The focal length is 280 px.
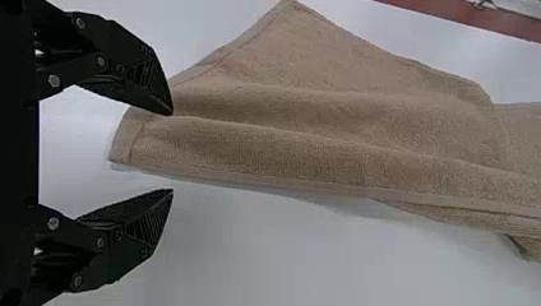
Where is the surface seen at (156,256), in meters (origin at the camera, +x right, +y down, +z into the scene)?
(-0.079, 0.073, 0.189)

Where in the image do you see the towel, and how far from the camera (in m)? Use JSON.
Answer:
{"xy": [319, 139], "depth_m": 0.247}

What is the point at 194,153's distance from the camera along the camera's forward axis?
0.226 m

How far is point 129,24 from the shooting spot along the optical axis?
290 mm

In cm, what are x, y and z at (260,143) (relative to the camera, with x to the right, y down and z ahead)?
(-0.8, -0.7, 23.4)

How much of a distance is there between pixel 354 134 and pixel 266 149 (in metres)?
0.100

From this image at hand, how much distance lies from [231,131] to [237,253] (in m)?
0.096

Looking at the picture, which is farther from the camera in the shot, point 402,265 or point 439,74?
point 439,74

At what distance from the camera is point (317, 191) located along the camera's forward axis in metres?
0.242

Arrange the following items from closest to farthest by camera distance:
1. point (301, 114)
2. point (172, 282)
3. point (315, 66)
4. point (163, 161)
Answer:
point (172, 282) < point (163, 161) < point (301, 114) < point (315, 66)

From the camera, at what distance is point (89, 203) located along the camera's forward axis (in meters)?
0.192

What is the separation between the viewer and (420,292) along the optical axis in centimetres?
21.9

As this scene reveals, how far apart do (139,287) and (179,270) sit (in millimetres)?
25

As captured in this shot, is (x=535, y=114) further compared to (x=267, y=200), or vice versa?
(x=535, y=114)

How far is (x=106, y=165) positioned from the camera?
0.209 m

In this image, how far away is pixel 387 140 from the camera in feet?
0.936

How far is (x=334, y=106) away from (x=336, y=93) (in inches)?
0.69

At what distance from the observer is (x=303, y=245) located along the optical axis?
8.56 inches
